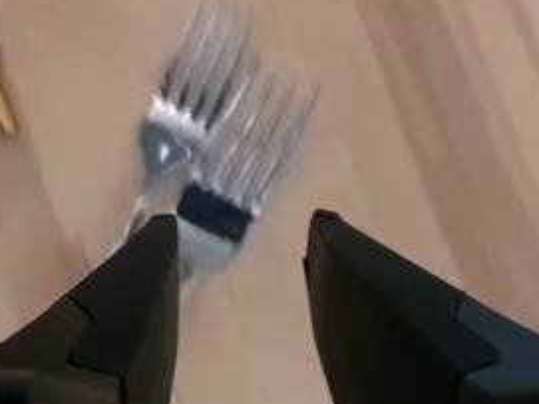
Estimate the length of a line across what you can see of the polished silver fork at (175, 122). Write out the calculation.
Actual span ≈ 2.1 cm
Edges: (149, 107), (206, 140)
Apparent span = √((206 − 149)² + (140 − 107)²) = 66 px
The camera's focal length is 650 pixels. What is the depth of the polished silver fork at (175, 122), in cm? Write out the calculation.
Distance = focal length × actual span ÷ apparent span = 650 × 2.1 ÷ 66 = 20.7 cm
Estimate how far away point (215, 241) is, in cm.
20.0
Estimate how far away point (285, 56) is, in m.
0.209
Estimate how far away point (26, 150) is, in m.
0.204
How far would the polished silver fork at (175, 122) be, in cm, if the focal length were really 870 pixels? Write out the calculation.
Distance = focal length × actual span ÷ apparent span = 870 × 2.1 ÷ 66 = 27.7 cm
